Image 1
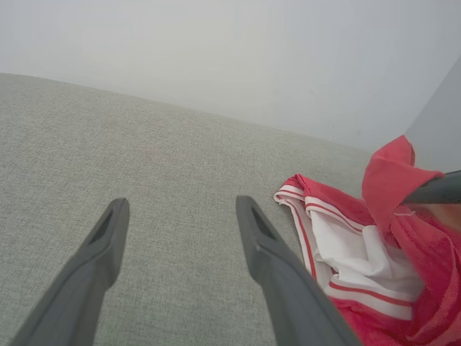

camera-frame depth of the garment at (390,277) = 21 cm.
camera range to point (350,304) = 20 cm.
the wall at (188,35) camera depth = 54 cm.
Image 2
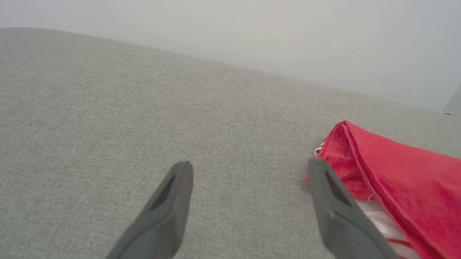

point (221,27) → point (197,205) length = 47 cm.
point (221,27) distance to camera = 62 cm.
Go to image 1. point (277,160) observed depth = 36 cm.
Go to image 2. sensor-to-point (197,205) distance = 23 cm.
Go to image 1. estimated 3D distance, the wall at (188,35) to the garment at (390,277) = 53 cm.
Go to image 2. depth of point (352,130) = 26 cm.
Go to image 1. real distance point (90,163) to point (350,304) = 25 cm.
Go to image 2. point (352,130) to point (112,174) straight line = 21 cm.
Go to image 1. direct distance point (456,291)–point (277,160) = 21 cm.
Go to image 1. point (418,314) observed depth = 20 cm.
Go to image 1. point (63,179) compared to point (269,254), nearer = Point (269,254).
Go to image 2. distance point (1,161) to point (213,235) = 18 cm.
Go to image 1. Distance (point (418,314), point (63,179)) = 30 cm.
